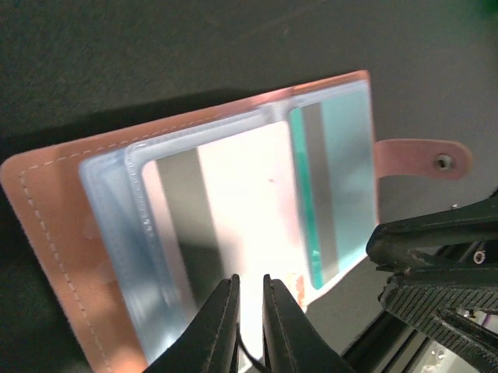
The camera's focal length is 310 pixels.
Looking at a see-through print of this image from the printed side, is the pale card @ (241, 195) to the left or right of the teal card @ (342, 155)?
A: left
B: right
A
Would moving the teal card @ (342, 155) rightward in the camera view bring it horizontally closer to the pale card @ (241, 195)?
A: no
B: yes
A
